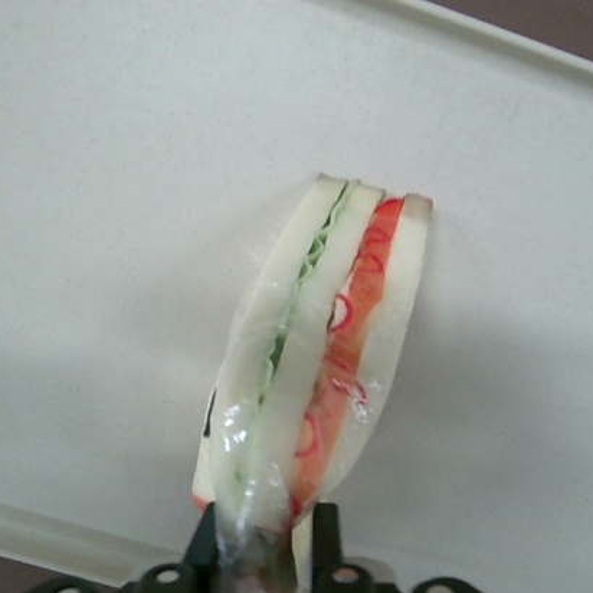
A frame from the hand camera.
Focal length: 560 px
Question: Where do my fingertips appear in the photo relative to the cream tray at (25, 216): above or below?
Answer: below

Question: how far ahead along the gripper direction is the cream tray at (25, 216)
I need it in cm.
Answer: ~7.3 centimetres

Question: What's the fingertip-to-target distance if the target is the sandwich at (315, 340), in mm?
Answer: ~59 millimetres

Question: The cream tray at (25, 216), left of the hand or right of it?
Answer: left

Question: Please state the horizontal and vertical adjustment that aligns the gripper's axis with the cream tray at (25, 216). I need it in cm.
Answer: 10.2 centimetres left, 9.5 centimetres up

